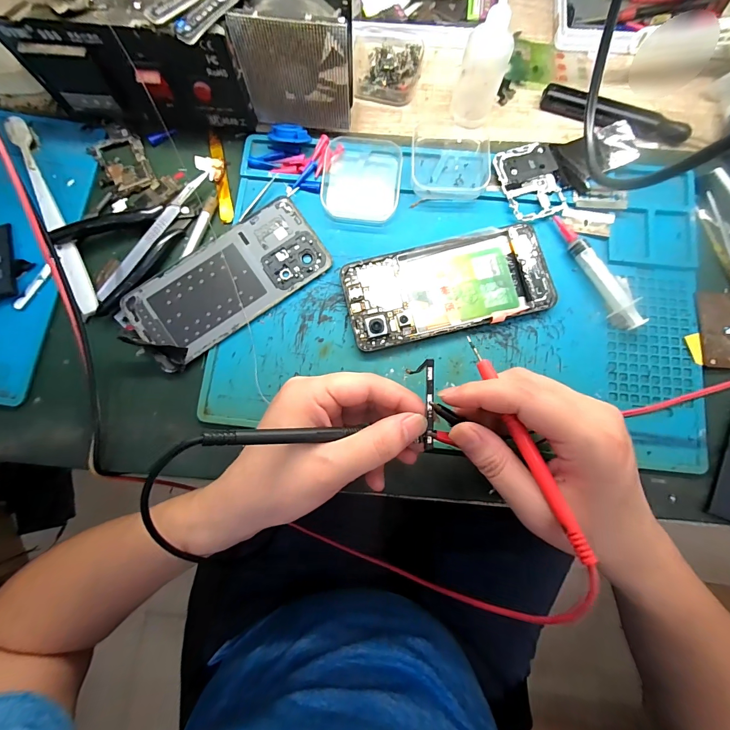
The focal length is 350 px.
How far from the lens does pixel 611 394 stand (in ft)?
0.88

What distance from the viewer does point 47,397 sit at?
0.903ft

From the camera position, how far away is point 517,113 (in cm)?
31.5

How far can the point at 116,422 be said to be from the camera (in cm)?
27.3

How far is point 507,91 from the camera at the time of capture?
31.6 cm

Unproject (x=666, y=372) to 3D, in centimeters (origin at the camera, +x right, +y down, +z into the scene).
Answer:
(22.9, 0.6, 26.9)

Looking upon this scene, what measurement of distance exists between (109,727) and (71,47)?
1278 mm

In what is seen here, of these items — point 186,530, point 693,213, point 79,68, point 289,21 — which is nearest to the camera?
point 186,530

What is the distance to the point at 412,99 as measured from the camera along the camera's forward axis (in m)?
0.32

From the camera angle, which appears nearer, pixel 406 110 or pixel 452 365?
pixel 452 365

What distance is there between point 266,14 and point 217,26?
32 millimetres

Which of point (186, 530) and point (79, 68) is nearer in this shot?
point (186, 530)

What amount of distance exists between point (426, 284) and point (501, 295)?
0.195 feet

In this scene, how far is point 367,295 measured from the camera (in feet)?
0.91

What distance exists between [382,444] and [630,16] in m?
0.44

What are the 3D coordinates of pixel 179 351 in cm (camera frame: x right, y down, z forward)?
(-14.3, -1.0, 27.1)

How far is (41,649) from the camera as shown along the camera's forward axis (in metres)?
0.23

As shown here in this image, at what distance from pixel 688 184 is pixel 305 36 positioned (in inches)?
12.44

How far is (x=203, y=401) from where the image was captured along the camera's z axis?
0.883 ft

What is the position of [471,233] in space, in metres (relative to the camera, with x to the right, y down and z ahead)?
(0.085, -0.104, 0.281)

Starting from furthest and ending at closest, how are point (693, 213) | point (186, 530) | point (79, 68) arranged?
1. point (693, 213)
2. point (79, 68)
3. point (186, 530)

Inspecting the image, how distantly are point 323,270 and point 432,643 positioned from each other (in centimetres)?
37.9
